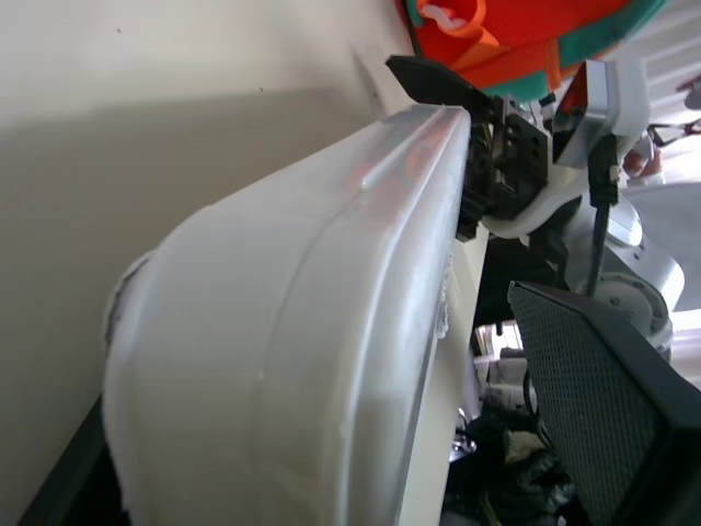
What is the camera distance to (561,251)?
237 mm

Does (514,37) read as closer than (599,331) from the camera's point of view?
No

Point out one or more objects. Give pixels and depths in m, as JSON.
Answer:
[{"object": "box", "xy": [329, 307], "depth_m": 0.061}]

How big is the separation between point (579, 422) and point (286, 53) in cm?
17.0

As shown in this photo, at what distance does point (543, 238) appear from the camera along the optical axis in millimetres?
241

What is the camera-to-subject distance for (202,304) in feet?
0.207

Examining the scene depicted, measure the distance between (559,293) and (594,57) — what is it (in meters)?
0.391

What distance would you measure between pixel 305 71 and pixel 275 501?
178 millimetres

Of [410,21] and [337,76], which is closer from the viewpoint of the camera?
[337,76]

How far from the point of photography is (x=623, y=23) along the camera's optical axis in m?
0.366

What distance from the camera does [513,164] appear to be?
0.748 feet

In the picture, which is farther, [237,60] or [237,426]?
[237,60]

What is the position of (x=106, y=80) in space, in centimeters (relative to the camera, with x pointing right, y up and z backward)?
(-5.8, 4.4, -10.1)

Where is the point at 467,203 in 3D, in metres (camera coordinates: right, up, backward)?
(0.065, 0.034, -0.240)

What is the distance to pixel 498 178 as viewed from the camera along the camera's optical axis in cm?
23.2

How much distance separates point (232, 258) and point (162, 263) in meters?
0.012

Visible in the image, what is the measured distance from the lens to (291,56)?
182 millimetres

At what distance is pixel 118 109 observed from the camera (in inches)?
4.05
